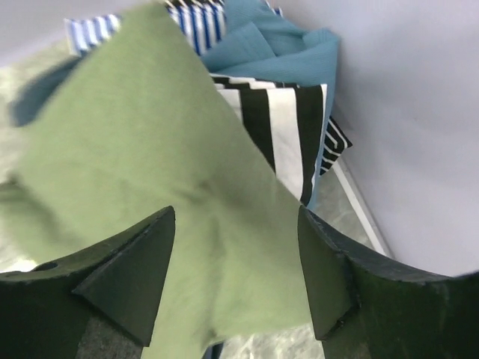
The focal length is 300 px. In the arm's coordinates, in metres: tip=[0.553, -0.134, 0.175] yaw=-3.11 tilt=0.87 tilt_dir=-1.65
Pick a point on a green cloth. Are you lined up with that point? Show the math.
Green cloth: at (130, 141)
Spot straight below the gripper: (229, 204)
Gap right in the picture ≈ -0.064 m
Gap up in the picture ≈ 0.041 m
Picture right, in the arm's axes = (cos(yaw), sin(yaw)) = (cos(-3.11), sin(-3.11)) = (-1.000, -0.032)
Picture up, in the arm's axes = (-sin(yaw), cos(yaw)) = (0.032, -1.000)
Move = gap right * picture right + gap up * picture up = -0.064 * (-1.000, -0.032) + 0.041 * (0.032, -1.000) = (0.065, -0.039) m
Goal = tip + move = (0.553, -0.134) + (0.065, -0.039) = (0.618, -0.173) m
Distance to move = sqrt(0.065^2 + (-0.039)^2) = 0.076 m
Lined up (within 0.02 m)? 0.076 >= 0.02, so no
